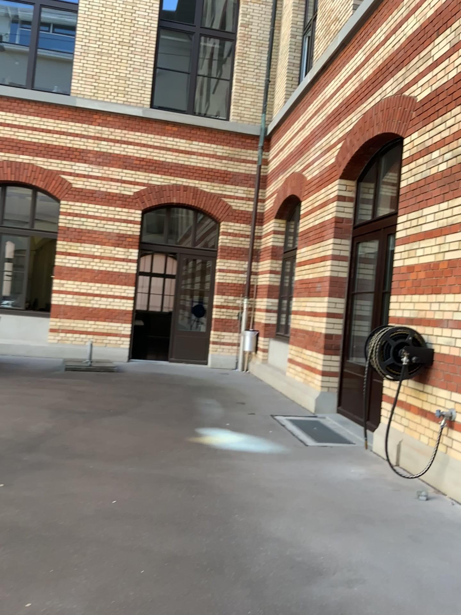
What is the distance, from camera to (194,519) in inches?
126

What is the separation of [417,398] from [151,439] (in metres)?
2.46

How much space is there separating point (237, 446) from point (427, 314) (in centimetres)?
211

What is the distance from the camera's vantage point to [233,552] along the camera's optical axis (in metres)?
2.81

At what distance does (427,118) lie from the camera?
186 inches

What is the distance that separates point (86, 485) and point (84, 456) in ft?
2.09

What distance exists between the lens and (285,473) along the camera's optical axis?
418 cm

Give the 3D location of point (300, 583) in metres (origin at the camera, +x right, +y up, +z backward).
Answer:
(0.34, -1.37, -2.55)

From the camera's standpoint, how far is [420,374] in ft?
14.9

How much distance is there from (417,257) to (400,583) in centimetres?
288

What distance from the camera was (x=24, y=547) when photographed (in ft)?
8.93

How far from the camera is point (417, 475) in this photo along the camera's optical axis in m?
4.23

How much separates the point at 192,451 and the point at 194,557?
1893 millimetres

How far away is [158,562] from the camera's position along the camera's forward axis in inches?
104

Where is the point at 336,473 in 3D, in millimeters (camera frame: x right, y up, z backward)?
(865, -1385, -4254)

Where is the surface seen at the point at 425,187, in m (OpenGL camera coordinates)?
(1.74, 1.06, -4.63)

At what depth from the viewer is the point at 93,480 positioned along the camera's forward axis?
12.3 ft
